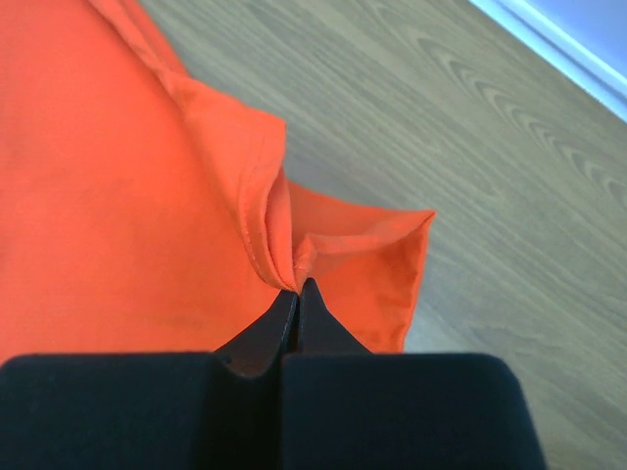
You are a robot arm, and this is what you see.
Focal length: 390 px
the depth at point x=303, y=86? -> 13.1 inches
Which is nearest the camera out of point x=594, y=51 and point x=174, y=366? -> Point x=174, y=366
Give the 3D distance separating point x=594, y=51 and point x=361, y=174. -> 10.1 inches
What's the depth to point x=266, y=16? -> 13.3 inches
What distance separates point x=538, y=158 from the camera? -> 13.5 inches
